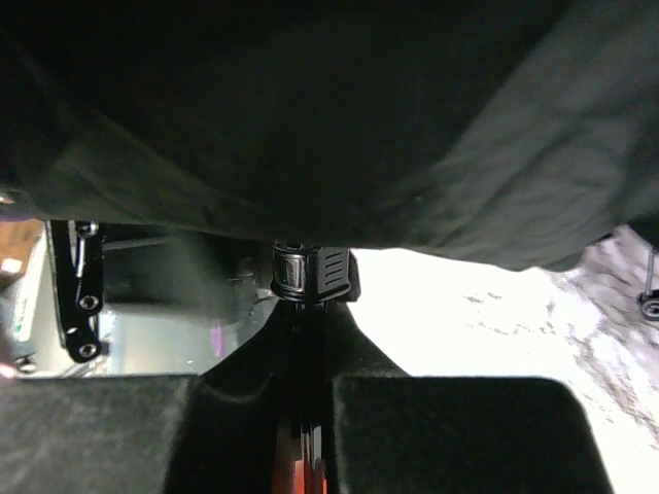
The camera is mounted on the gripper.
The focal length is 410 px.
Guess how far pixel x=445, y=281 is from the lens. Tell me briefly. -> The camera sees pixel x=445, y=281 at a depth of 16.9 inches.
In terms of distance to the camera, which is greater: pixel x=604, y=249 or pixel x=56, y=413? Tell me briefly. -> In this photo, of pixel x=604, y=249 and pixel x=56, y=413, the more distant one is pixel x=604, y=249.
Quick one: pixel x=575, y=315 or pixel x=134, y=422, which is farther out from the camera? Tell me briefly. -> Of pixel x=134, y=422 and pixel x=575, y=315, the one farther from the camera is pixel x=575, y=315.
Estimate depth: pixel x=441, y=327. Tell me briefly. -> Seen from the camera, pixel x=441, y=327 lies at a depth of 16.4 inches.
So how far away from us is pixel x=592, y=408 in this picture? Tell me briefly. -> The estimated depth of pixel x=592, y=408 from the camera is 12.5 inches.
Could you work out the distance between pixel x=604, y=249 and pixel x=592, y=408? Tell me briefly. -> The vector from pixel x=604, y=249 to pixel x=592, y=408 has a length of 5.2 inches.
